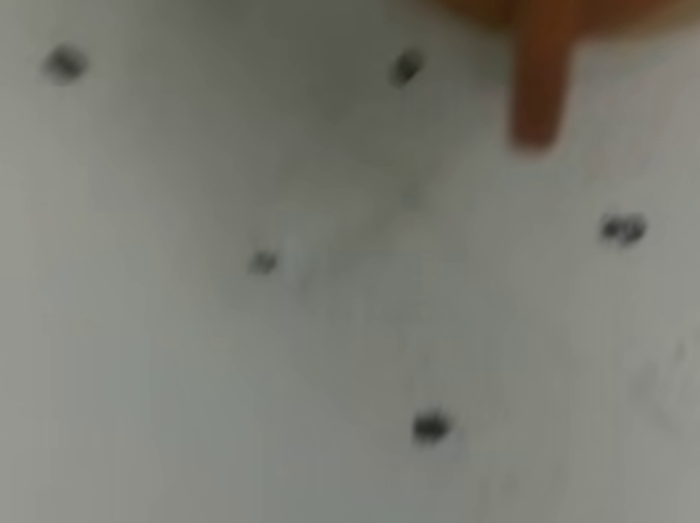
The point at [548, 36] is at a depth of 11 in.
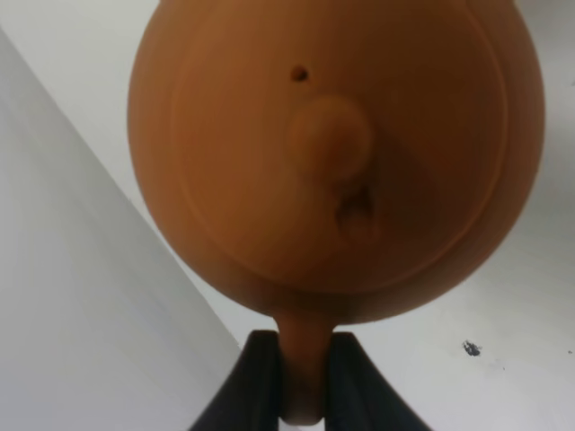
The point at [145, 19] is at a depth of 11 in.
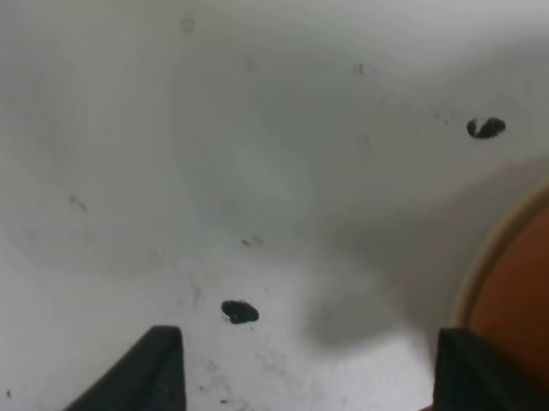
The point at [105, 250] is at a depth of 6 in.
